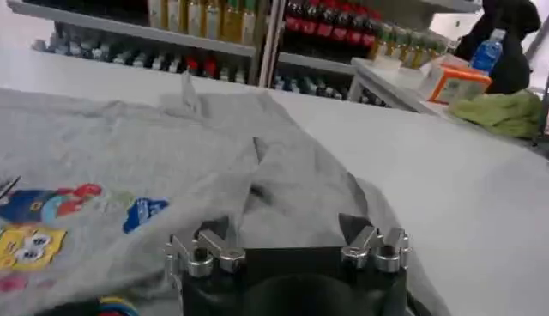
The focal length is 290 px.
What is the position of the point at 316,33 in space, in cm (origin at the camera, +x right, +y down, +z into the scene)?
(16.8, -56.2, 122.4)

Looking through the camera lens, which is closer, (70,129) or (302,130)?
(70,129)

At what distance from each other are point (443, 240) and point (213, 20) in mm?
1160

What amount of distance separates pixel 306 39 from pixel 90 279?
1283 millimetres

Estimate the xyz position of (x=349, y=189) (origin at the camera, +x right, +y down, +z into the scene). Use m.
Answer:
(0.077, 0.028, 0.307)

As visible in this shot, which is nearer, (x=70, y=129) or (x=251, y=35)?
(x=70, y=129)

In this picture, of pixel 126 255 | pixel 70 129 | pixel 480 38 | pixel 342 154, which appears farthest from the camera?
pixel 480 38

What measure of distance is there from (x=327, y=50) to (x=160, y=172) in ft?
3.94

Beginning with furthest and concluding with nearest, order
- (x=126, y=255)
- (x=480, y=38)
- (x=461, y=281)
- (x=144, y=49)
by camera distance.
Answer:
(x=144, y=49)
(x=480, y=38)
(x=461, y=281)
(x=126, y=255)

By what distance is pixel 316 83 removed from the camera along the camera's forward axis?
4.635 ft

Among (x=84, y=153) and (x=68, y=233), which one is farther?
(x=84, y=153)

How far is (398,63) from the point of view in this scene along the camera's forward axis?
1.03m

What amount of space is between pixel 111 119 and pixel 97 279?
22.7 cm

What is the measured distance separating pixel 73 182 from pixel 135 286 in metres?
0.12

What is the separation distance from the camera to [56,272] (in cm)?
16.4

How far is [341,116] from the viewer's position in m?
0.51

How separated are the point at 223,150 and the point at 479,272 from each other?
10.72 inches

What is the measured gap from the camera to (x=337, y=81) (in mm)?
1507

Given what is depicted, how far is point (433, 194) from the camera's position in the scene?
1.118 feet

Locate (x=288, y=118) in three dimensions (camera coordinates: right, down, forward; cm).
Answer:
(1.6, -6.9, 43.8)

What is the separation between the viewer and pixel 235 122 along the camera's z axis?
38.9 cm

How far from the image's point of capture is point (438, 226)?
0.945 ft

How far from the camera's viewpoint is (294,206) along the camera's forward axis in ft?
0.87
